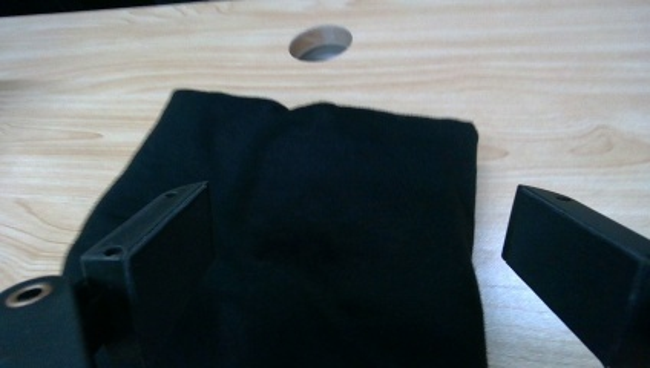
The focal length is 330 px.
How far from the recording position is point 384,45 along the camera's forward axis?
0.242m

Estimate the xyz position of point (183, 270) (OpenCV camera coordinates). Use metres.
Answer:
(-0.033, 0.021, 0.079)

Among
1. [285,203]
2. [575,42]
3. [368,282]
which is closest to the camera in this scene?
[368,282]

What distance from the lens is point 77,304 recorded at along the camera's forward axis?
5.6 centimetres

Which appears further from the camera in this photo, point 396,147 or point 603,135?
point 603,135

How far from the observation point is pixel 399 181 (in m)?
0.129

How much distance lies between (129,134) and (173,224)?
0.627ft

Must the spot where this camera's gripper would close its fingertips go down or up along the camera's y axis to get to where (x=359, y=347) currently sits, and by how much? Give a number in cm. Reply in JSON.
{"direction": "down", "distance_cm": 4.4}

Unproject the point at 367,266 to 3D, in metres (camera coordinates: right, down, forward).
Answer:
(0.015, 0.028, 0.115)

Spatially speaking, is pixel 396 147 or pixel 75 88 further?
pixel 75 88

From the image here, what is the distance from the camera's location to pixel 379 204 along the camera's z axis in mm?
125

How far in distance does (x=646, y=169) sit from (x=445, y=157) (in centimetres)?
9.9

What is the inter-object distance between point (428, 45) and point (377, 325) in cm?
20.0

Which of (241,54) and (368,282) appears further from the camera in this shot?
(241,54)

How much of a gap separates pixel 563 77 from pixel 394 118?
12.0cm

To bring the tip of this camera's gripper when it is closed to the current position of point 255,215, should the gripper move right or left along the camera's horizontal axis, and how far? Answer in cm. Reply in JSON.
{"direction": "left", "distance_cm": 3.7}

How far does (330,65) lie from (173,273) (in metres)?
0.198

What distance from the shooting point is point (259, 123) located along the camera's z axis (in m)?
0.155

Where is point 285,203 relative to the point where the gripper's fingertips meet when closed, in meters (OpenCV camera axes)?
(-0.024, 0.001, 0.023)

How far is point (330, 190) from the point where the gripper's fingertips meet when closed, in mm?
21

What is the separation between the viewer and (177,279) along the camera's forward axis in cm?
7.6

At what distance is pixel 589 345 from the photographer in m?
0.071

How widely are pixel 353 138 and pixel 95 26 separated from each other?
36.2 cm

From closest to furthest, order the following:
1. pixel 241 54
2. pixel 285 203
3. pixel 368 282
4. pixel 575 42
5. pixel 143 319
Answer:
pixel 143 319 < pixel 368 282 < pixel 285 203 < pixel 575 42 < pixel 241 54

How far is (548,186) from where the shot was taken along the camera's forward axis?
0.154 m

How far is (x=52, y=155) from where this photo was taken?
0.760 ft

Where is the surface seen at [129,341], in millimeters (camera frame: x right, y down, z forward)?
(-37, 30, 62)
